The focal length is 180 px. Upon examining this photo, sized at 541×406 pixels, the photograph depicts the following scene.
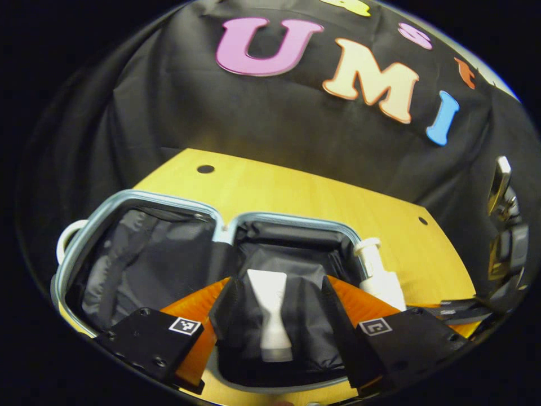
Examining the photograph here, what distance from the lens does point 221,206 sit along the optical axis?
400 mm

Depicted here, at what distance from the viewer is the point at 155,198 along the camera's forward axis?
10.95 inches

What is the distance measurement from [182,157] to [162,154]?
0.16 m

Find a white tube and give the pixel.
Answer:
(270, 316)

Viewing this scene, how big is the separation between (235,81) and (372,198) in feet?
2.20

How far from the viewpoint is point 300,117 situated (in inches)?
20.44

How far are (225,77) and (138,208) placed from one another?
50.7cm

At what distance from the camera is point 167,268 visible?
203mm

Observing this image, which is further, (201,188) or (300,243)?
(201,188)

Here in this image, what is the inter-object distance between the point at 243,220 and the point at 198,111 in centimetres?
51.7

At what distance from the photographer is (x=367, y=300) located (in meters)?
0.09

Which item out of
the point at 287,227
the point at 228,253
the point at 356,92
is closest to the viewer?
the point at 228,253

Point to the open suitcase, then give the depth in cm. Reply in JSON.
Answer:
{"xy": [147, 197], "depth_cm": 27.6}

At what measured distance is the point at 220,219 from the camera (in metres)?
0.26

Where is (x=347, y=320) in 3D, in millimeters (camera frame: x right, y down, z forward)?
(41, 72, 71)

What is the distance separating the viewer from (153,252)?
22.0 centimetres

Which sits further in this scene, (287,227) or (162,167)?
(162,167)

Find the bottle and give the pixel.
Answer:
[380,279]

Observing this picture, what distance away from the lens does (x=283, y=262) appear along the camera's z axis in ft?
0.91

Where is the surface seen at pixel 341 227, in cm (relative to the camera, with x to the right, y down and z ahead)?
(12.8, 5.0, 30.3)
